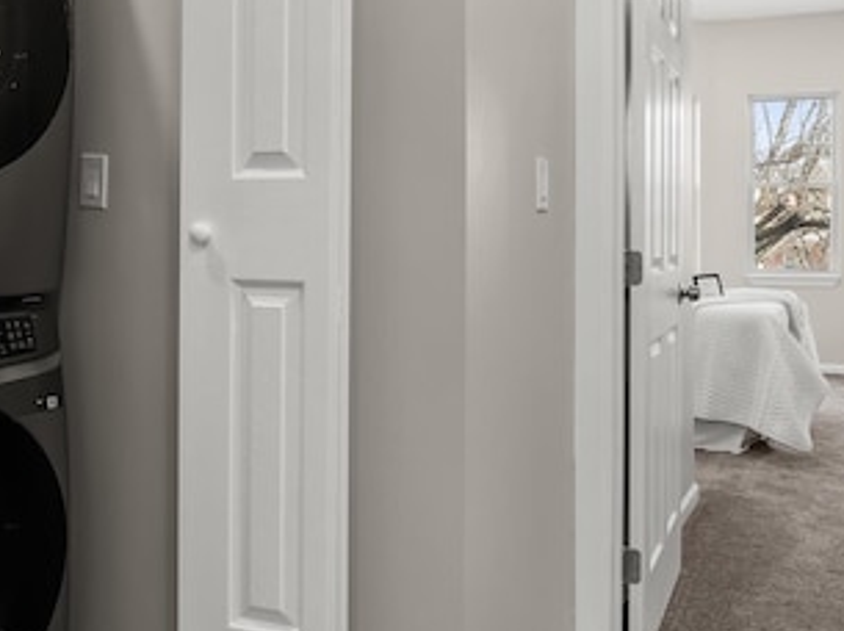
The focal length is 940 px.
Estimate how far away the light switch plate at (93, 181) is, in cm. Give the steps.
Endpoints: (94, 152), (93, 209)
True size ≈ 12.6 cm
Apparent size = sqrt((94 - 93)^2 + (209 - 152)^2) = 57 px
Depth = focal length * true size / apparent size = 940 * 12.6 / 57 = 207.8 cm
